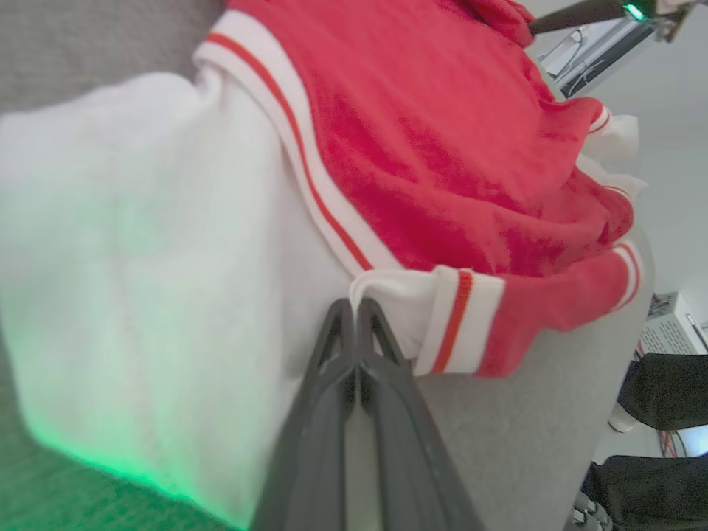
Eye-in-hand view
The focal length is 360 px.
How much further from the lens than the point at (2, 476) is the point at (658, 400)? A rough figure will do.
0.80 meters
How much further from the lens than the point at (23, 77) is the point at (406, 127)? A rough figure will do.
0.07 meters
